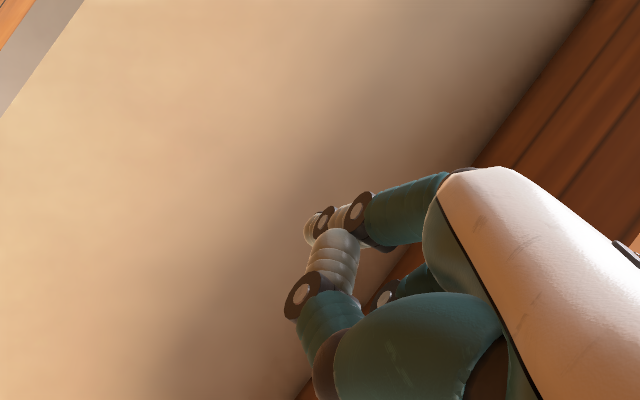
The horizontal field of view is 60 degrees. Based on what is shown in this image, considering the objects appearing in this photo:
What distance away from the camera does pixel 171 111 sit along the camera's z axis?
2.032 feet

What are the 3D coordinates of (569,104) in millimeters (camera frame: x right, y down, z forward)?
(271, -104, 597)

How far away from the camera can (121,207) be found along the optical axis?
628 millimetres

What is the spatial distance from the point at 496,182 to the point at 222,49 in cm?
53.9

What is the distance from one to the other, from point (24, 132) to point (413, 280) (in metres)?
0.558

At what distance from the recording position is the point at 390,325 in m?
0.108

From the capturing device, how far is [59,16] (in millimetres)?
1611

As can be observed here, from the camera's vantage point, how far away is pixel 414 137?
26.75 inches

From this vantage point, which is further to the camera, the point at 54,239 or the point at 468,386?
the point at 54,239

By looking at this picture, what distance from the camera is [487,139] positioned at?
2.292 ft

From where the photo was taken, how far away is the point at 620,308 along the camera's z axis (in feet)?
0.265

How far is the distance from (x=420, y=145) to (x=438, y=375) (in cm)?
60.5

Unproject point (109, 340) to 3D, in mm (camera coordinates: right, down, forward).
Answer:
(-250, 167, 654)

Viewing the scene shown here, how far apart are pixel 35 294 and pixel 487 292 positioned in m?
0.642

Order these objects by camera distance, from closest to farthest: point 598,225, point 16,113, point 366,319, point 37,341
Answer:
point 366,319
point 598,225
point 16,113
point 37,341

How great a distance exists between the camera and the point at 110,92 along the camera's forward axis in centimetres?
60.4

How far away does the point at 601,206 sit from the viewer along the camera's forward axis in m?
0.463

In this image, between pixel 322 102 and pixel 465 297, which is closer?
pixel 465 297

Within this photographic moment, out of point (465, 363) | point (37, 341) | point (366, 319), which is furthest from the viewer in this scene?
point (37, 341)

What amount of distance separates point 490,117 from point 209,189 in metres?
0.360

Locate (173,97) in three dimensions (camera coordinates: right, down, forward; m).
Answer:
(-0.164, -0.115, 0.617)

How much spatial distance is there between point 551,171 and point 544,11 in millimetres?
247

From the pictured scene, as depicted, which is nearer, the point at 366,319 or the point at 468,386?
the point at 468,386
